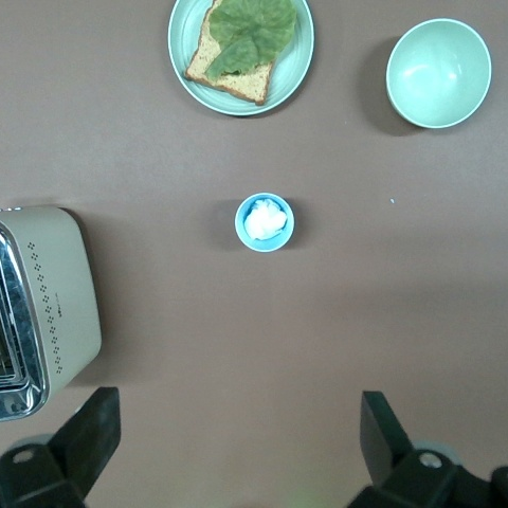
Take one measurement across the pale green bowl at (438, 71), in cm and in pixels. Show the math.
Physical size: about 13.0 cm
Edge pixels: (386, 73), (490, 73)
Size in pixels = 490 - 386 = 104 px
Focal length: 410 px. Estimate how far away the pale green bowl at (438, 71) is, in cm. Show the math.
Distance from the camera = focal length * physical size / size in pixels = 410 * 13.0 / 104 = 51.2 cm
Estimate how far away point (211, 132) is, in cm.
59.6
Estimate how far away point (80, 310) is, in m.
0.577
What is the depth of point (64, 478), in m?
0.091
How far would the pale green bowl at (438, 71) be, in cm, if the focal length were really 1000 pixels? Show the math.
Distance from the camera = focal length * physical size / size in pixels = 1000 * 13.0 / 104 = 125.0 cm
